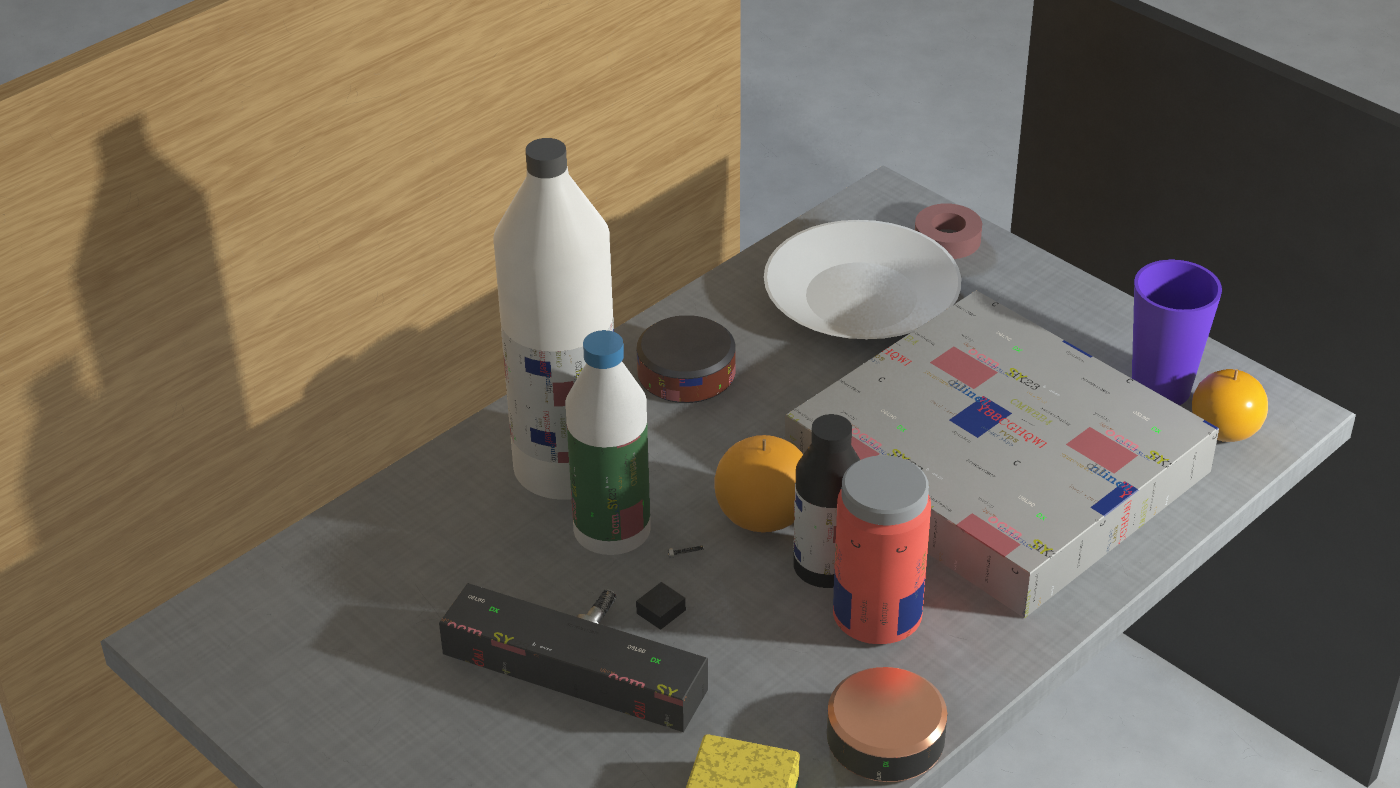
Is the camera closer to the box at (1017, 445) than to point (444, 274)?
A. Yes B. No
A
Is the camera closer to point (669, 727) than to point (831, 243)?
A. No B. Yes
B
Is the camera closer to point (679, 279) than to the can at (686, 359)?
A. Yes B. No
B
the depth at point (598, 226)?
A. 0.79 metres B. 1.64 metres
B
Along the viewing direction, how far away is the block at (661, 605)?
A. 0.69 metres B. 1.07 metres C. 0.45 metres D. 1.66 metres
D
